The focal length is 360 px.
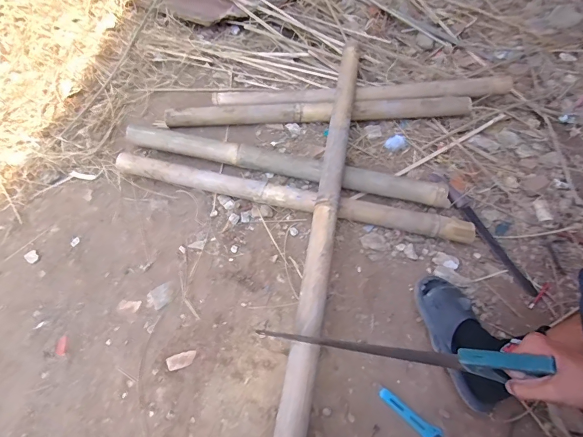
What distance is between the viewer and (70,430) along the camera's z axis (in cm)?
72.5

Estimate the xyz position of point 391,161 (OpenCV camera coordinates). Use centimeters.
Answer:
(30.0, -17.0, 106.7)

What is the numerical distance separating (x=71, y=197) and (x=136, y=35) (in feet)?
2.08

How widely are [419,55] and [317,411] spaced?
1198 mm

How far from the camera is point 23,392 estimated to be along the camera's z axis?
2.467 ft

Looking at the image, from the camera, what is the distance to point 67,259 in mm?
903

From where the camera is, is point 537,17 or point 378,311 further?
point 537,17

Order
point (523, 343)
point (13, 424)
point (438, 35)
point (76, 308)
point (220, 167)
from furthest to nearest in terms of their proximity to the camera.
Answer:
point (438, 35) > point (220, 167) > point (76, 308) > point (13, 424) > point (523, 343)

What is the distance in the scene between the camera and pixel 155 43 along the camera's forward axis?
4.072ft

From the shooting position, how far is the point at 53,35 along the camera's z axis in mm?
1232

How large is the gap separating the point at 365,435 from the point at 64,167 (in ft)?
3.41

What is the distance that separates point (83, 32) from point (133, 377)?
1.16m

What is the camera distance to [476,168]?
105.1 centimetres

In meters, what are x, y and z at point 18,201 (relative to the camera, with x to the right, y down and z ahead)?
(-0.748, -0.047, 0.975)

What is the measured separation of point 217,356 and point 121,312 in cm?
25.8

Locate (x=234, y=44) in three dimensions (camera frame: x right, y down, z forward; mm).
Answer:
(-204, -622, 1269)

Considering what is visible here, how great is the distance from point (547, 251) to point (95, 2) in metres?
1.66

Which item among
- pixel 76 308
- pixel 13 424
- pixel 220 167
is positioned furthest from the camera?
pixel 220 167

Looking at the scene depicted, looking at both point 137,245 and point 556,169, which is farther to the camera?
point 556,169

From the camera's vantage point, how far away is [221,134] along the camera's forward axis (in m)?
1.11

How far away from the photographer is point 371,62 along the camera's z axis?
1.22 metres

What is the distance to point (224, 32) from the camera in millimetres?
1305

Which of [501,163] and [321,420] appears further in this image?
[501,163]
